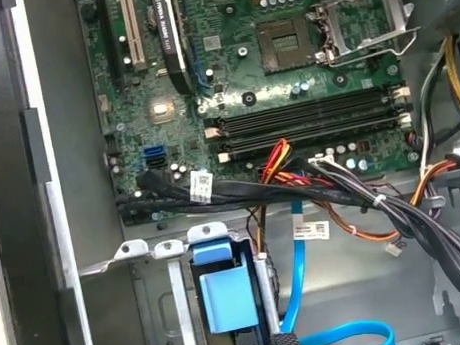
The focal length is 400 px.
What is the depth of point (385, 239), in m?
0.307
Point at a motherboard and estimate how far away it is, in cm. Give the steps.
Pixel: (223, 56)
Edge pixels: (93, 78), (397, 59)
Size in pixels = sqrt((397 - 93)**2 + (78 - 59)**2) = 305 px
True size ~ 24.6 cm
Distance from the camera = focal length * true size / size in pixels = 400 * 24.6 / 305 = 32.3 cm
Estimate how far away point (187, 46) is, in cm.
27.2
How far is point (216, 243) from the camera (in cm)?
17.5
